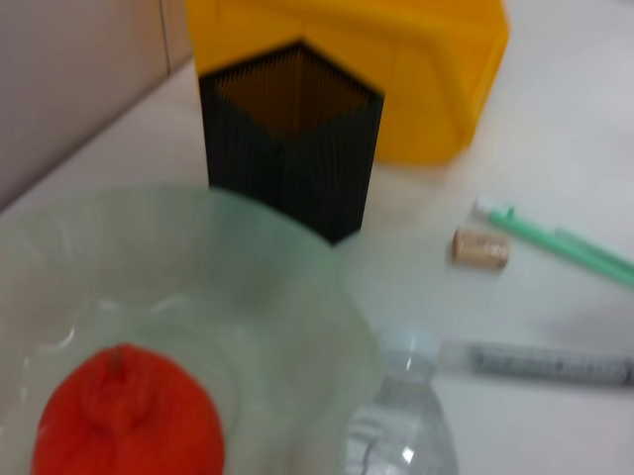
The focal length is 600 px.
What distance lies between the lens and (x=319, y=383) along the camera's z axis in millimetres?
291

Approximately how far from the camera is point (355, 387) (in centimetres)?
27.1

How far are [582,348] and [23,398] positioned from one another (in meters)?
0.301

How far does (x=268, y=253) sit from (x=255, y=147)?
0.058 metres

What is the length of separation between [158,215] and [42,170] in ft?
0.424

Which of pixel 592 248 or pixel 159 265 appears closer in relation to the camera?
pixel 159 265

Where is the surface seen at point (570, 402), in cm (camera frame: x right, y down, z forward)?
(13.8, 8.6, 32.4)

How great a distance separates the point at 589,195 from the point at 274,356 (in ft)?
0.871

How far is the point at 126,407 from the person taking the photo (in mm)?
230

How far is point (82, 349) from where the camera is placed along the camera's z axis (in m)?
0.323

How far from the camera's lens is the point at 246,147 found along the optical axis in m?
0.313

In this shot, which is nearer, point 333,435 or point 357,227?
point 333,435

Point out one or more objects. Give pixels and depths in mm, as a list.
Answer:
- pen holder (292, 139): 290 mm

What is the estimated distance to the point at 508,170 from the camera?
0.450 m

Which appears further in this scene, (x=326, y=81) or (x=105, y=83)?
(x=105, y=83)

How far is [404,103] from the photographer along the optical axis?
0.400 metres

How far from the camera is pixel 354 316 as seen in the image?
286 mm

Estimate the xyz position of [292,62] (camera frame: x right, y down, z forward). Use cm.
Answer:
(-1.0, -10.5, 35.7)
